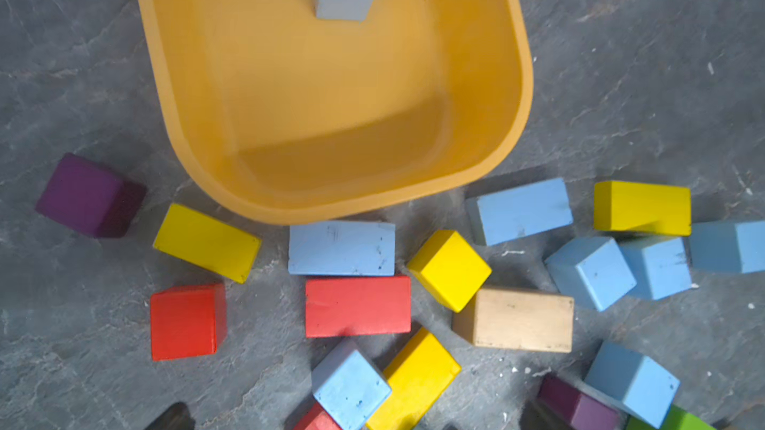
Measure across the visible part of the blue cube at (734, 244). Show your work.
Actual span ~ 3.1 cm
Opposite edges: (734, 221), (735, 273)
Span in pixels = sqrt((735 - 734)**2 + (273 - 221)**2) = 52 px
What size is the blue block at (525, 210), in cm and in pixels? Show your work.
Actual span ~ 6.3 cm
Opposite edges: (472, 224), (568, 200)
Span in pixels = sqrt((568 - 472)**2 + (224 - 200)**2) = 99 px
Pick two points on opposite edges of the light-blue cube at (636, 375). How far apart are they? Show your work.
Actual span ~ 3.2 cm
Opposite edges: (619, 407), (647, 357)
Span in pixels = sqrt((647 - 619)**2 + (407 - 357)**2) = 57 px
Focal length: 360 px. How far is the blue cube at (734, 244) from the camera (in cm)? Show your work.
Distance = focal length * actual span / span in pixels = 360 * 3.1 / 52 = 21.5 cm
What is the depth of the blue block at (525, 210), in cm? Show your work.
Distance = focal length * actual span / span in pixels = 360 * 6.3 / 99 = 22.9 cm
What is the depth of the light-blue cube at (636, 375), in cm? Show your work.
Distance = focal length * actual span / span in pixels = 360 * 3.2 / 57 = 20.2 cm
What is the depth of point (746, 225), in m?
0.23
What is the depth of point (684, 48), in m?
0.26
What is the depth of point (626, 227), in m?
0.23
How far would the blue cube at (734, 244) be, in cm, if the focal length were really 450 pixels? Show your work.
Distance = focal length * actual span / span in pixels = 450 * 3.1 / 52 = 26.8 cm
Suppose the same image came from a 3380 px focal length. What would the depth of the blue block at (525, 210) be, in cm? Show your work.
Distance = focal length * actual span / span in pixels = 3380 * 6.3 / 99 = 215.1 cm
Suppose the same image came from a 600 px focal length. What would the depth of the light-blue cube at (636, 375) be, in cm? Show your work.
Distance = focal length * actual span / span in pixels = 600 * 3.2 / 57 = 33.7 cm
